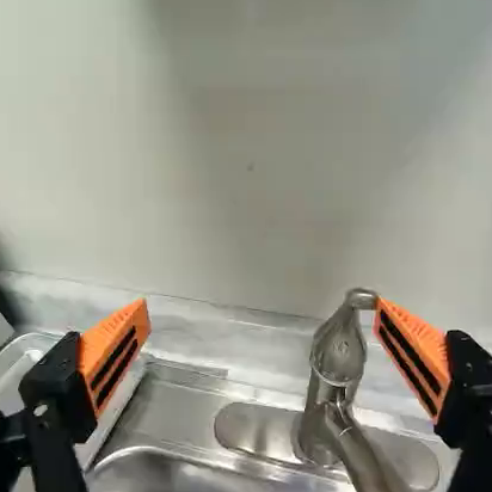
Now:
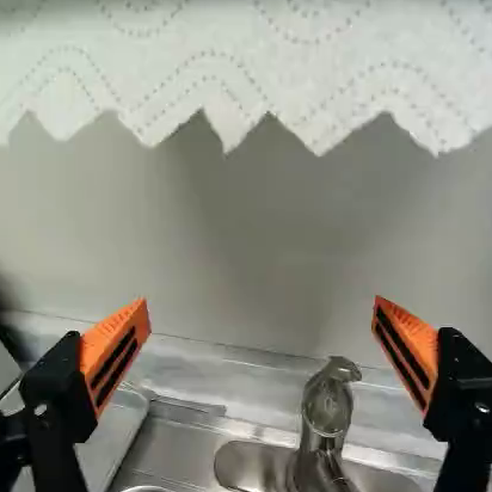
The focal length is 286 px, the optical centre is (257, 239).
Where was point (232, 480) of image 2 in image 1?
[233, 441]
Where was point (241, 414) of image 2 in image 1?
[243, 377]
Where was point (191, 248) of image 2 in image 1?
[192, 194]
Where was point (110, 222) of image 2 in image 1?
[105, 165]
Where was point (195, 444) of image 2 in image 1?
[194, 406]
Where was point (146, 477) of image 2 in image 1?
[142, 436]
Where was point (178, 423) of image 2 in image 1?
[177, 385]
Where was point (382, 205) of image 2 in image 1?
[404, 136]
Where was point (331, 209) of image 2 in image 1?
[347, 142]
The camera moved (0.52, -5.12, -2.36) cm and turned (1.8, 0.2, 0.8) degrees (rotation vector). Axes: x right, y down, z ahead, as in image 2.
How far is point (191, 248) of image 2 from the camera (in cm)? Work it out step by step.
Match in image 1: (192, 194)
Lens distortion: small
With the camera's turn undone = (192, 194) rotated by (-1.8, -0.2, -0.8) degrees = (191, 204)
Disparity in y = 204 - 248 = -44 px
Pixels from centre = 204 - 239 = -35 px
Depth = (focal length * move down - pixels from centre * move ahead) / disparity = (286 * (-5.12) - (-35) * (-2.36)) / (-44) = (-1464.32 - 82.6) / (-44) = -1546.92 / (-44) = 35.2 cm
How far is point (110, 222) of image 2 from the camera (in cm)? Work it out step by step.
Match in image 1: (105, 165)
Lens distortion: small
With the camera's turn undone = (105, 165) rotated by (-1.8, -0.2, -0.8) degrees = (104, 177)
Disparity in y = 177 - 222 = -45 px
Pixels from centre = 177 - 239 = -62 px
Depth = (focal length * move down - pixels from centre * move ahead) / disparity = (286 * (-5.12) - (-62) * (-2.36)) / (-45) = (-1464.32 - 146.32) / (-45) = -1610.64 / (-45) = 35.8 cm
